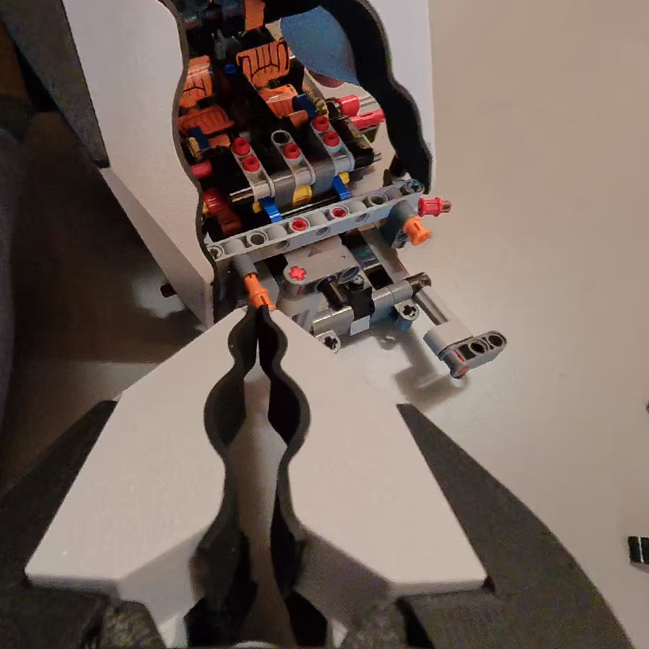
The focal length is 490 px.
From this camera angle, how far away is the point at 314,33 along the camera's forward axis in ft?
0.563

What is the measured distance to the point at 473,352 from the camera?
16.4 centimetres

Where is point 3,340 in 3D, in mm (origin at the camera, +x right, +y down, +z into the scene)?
(-88, 5, 121)

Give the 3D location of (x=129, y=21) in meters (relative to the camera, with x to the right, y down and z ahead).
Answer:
(-0.046, -0.069, 0.111)

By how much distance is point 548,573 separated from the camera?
0.068m

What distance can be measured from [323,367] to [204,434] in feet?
0.104

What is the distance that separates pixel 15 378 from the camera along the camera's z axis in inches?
6.11

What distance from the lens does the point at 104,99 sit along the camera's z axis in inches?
4.46

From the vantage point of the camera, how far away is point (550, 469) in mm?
175

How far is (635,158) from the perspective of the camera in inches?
9.89

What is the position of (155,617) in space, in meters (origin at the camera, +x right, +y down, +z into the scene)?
(-0.025, 0.042, 0.064)

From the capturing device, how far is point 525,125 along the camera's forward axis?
0.251m

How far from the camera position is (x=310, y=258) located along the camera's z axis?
0.171 m
